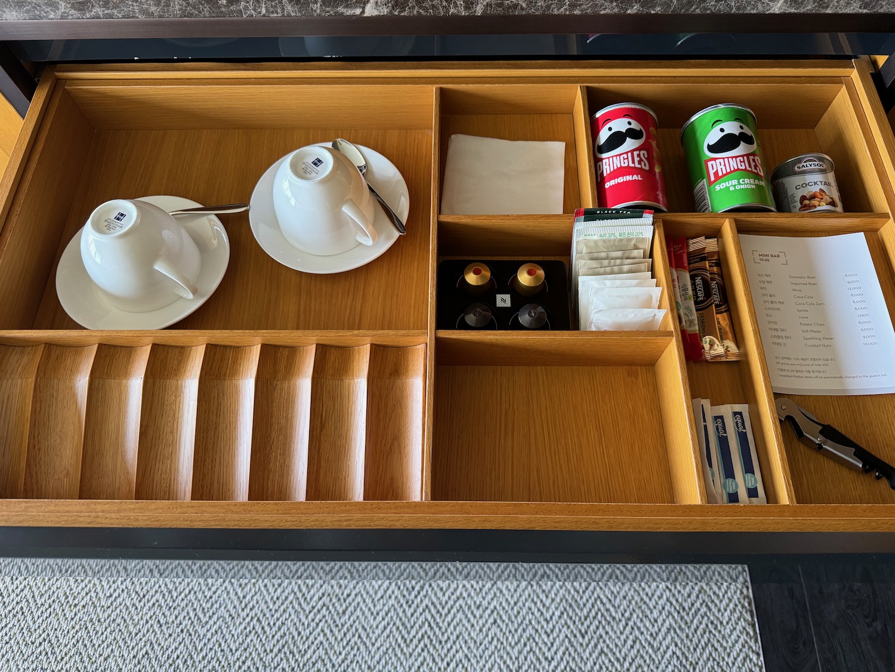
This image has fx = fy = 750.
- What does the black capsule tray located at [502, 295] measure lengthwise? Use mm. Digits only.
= 114
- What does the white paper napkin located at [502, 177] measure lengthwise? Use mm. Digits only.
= 116
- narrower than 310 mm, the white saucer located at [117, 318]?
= yes
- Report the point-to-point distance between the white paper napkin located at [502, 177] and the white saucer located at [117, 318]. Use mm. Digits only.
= 375
